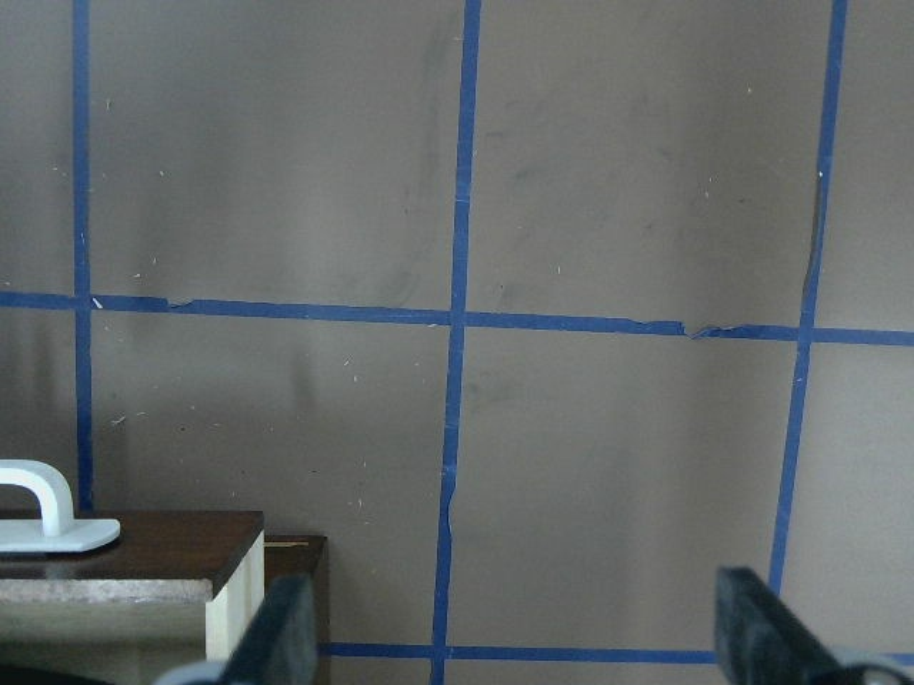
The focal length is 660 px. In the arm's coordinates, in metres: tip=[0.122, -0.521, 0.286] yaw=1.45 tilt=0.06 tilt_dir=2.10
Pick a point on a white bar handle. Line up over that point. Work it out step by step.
White bar handle: pixel (39, 477)
Spot straight below the gripper: (461, 401)
Gap right in the image ~ -0.210 m
Gap up in the image ~ -0.013 m
Image right, in the arm's axes = (cos(yaw), sin(yaw)) = (cos(1.45), sin(1.45)) = (0.121, 0.993)
Image up, in the arm's axes = (-sin(yaw), cos(yaw)) = (-0.993, 0.121)
Move = gap right * image right + gap up * image up = -0.210 * (0.121, 0.993) + (-0.013) * (-0.993, 0.121) = (-0.013, -0.210) m
Target = tip + move = (0.122, -0.521) + (-0.013, -0.210) = (0.109, -0.731) m
Distance to move = sqrt((-0.013)**2 + (-0.210)**2) = 0.210 m
Lined up before the move (within 0.02 m)? 0.210 >= 0.02, so no
